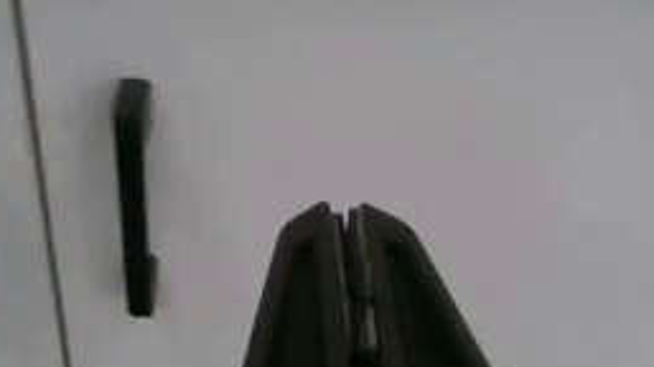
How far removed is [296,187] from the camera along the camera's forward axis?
358mm

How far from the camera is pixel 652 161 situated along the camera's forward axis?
367 millimetres

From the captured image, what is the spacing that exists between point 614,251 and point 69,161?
0.821 feet

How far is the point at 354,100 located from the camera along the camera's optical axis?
1.109ft

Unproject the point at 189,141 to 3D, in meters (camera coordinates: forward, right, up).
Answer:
(0.343, -0.057, 0.016)

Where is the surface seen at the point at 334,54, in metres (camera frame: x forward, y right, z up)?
(0.326, 0.003, 0.048)

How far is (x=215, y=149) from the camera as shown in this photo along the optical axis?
13.58 inches

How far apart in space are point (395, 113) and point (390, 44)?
0.030m

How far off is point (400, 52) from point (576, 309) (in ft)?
0.556

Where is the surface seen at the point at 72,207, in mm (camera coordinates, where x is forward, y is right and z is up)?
(356, -111, -11)

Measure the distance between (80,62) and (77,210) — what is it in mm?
70

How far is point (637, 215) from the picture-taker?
0.383 meters

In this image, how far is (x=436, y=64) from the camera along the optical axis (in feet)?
1.088

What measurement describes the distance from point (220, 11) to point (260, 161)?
6.8 centimetres

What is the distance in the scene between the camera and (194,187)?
354 millimetres

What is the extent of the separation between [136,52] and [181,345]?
0.156m

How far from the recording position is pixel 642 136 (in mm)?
358

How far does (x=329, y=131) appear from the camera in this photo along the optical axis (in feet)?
1.130
